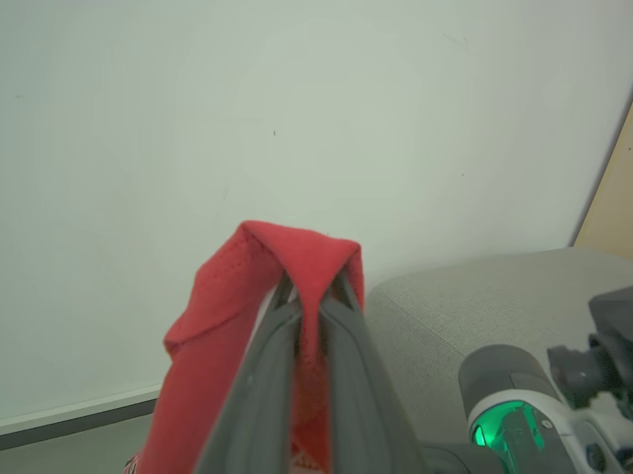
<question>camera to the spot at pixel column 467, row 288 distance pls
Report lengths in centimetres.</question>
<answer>63.6cm</answer>
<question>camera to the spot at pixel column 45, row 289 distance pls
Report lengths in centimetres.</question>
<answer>48.0cm</answer>
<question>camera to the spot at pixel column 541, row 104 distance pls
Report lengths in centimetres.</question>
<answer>89.4cm</answer>
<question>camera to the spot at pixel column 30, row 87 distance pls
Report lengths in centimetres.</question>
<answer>39.8cm</answer>
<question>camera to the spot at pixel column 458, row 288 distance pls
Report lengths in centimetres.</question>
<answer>63.4cm</answer>
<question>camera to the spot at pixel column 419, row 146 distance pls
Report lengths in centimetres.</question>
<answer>74.7cm</answer>
